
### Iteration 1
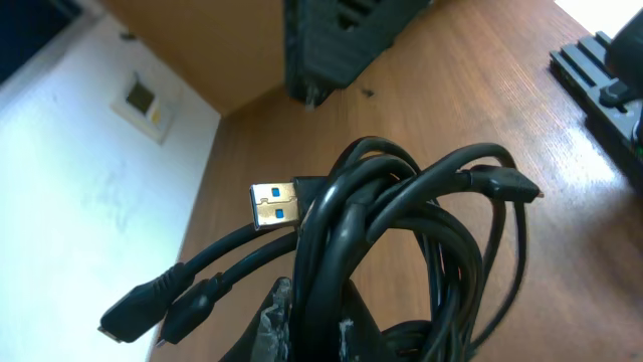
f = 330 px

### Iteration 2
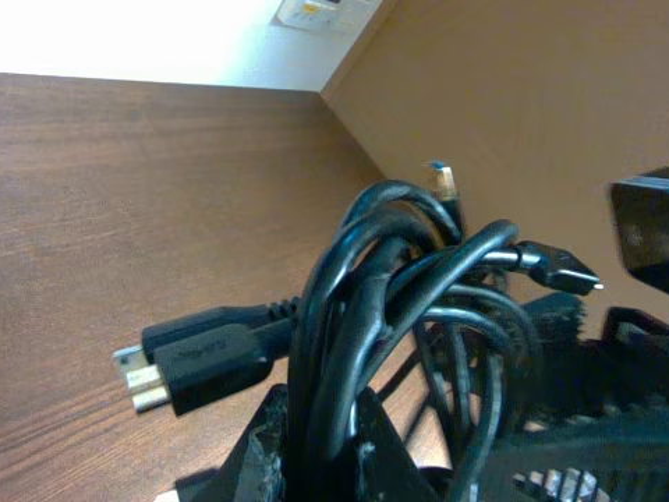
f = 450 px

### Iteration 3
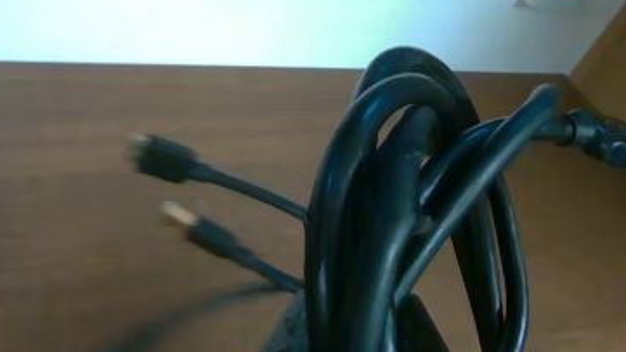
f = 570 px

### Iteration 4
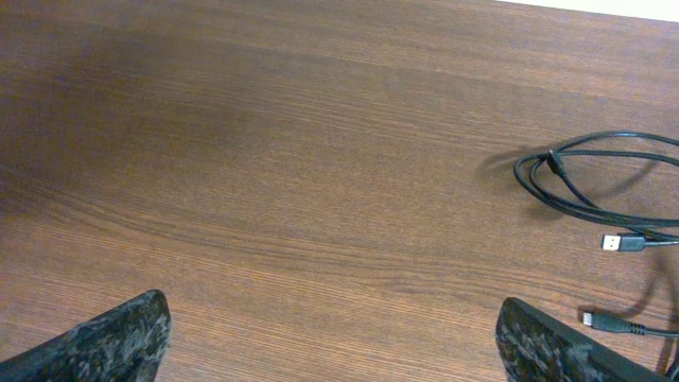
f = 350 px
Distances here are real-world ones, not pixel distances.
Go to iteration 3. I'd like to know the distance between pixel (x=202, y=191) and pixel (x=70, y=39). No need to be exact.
21 cm
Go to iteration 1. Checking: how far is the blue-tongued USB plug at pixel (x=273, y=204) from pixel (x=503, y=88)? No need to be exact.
50 cm
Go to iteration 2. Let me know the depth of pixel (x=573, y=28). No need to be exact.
69 cm
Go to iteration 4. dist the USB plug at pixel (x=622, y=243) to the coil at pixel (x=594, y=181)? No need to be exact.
7 cm
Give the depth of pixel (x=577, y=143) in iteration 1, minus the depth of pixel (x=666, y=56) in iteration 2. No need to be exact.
-25 cm
